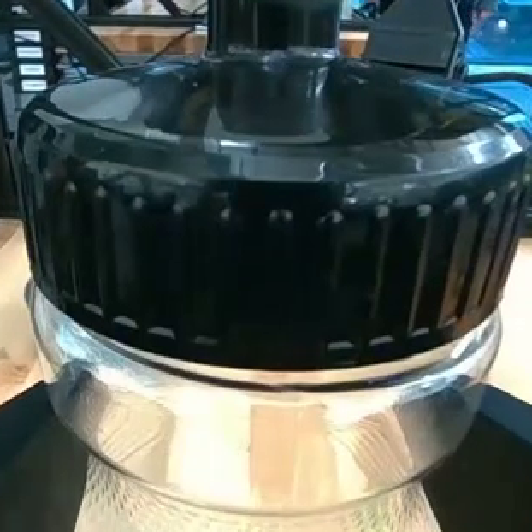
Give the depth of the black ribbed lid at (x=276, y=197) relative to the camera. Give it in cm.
Roughly 4.8 centimeters from the viewpoint.
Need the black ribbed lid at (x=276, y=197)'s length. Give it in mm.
I make the black ribbed lid at (x=276, y=197) about 55 millimeters.
